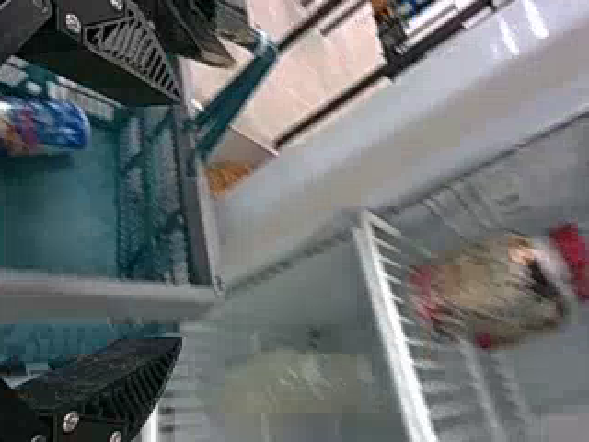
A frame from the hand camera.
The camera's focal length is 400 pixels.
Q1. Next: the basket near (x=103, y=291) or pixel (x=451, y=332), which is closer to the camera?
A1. The basket near (x=103, y=291)

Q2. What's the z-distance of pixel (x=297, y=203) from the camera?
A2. 32.3 centimetres

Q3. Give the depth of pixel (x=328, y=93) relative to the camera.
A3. 261.2 centimetres

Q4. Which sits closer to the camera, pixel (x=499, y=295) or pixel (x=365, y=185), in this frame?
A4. Pixel (x=499, y=295)

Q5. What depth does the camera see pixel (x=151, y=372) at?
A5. 14.3 centimetres

